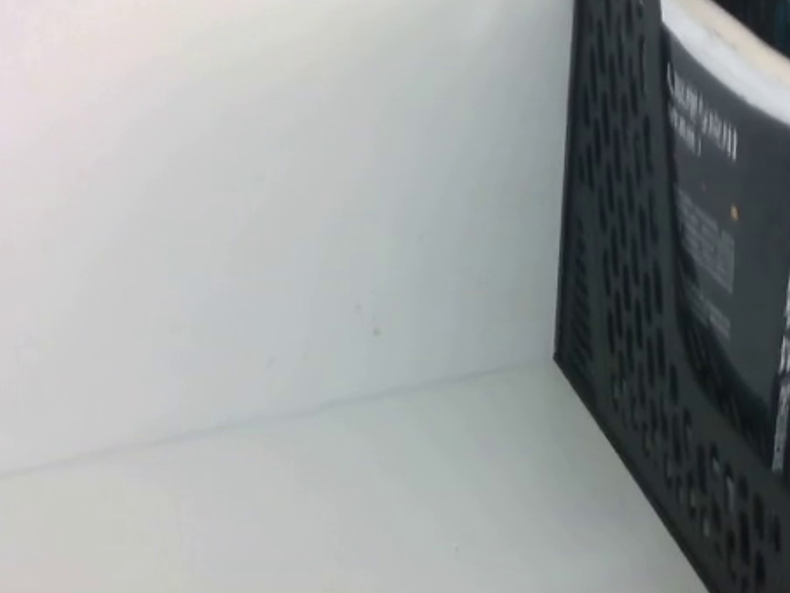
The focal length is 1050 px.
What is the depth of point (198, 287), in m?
0.564
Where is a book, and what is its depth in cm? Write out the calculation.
Position in the image: (748, 133)
Edges: (744, 57), (769, 465)
Size in the image = √((769 − 744)² + (465 − 57)²) = 409 px
True size ≈ 16.7 cm
Distance from the camera = focal length × true size ÷ size in the image = 1050 × 16.7 ÷ 409 = 42.9 cm
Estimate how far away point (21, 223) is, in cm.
51.4
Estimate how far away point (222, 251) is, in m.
0.559
